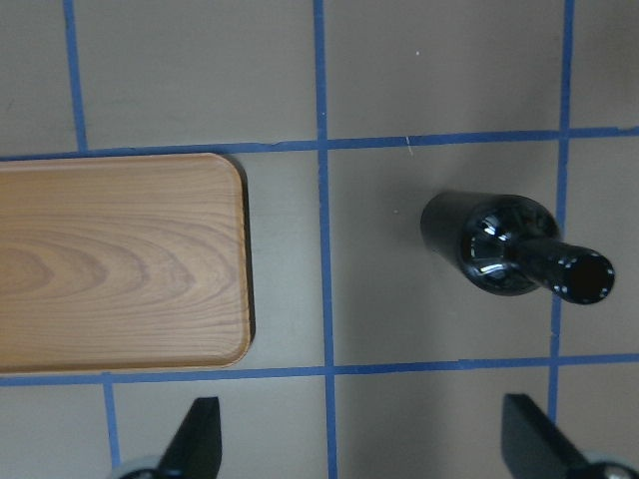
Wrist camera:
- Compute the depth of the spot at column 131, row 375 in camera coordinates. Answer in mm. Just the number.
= 503
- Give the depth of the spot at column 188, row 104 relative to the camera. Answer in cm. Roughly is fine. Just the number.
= 46
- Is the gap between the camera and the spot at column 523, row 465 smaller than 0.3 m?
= yes
